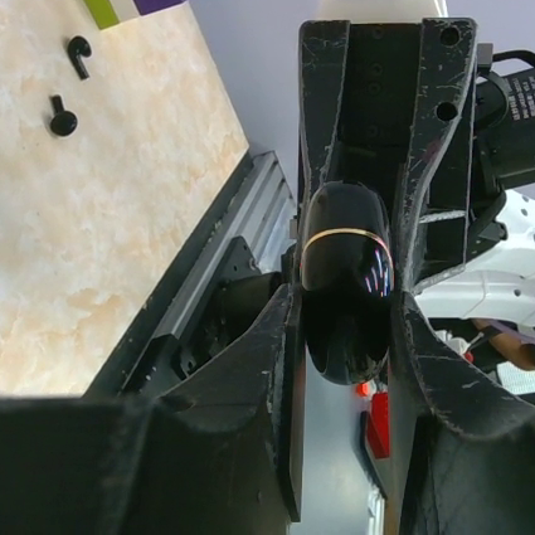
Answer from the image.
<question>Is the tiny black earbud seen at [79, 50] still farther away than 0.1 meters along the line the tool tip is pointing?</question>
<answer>yep</answer>
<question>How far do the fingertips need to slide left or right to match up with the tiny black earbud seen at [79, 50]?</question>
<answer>left by 20.1 centimeters</answer>
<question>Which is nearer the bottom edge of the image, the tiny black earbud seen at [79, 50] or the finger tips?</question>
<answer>the finger tips</answer>
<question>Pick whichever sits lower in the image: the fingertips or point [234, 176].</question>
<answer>the fingertips</answer>
